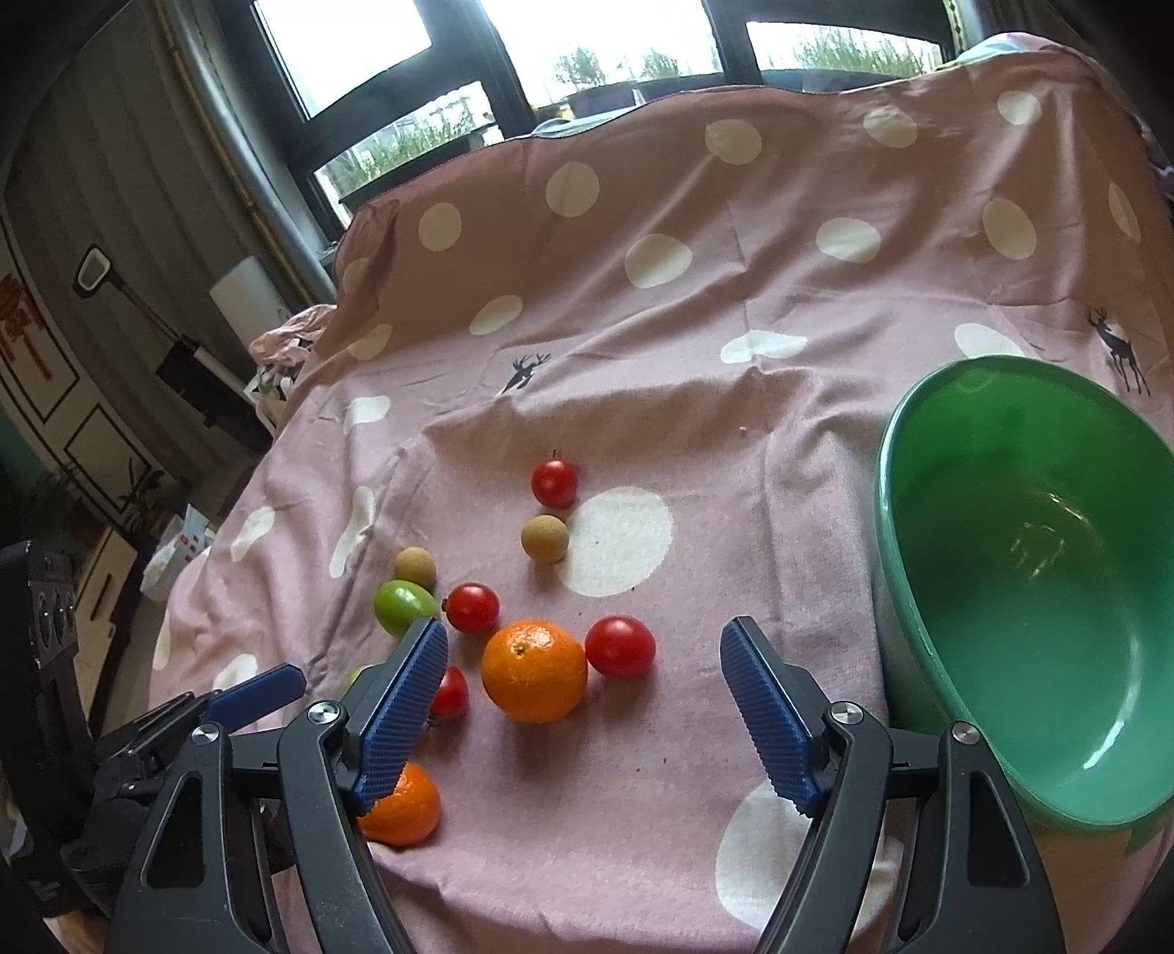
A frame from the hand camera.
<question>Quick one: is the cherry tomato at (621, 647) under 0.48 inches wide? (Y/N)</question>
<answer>N</answer>
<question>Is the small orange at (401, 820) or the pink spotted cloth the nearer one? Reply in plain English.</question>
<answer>In this photo, of the small orange at (401, 820) and the pink spotted cloth, the one closer to the camera is the small orange.</answer>
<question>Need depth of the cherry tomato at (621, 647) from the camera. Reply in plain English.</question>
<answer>The camera is separated from the cherry tomato at (621, 647) by 7.1 inches.</answer>
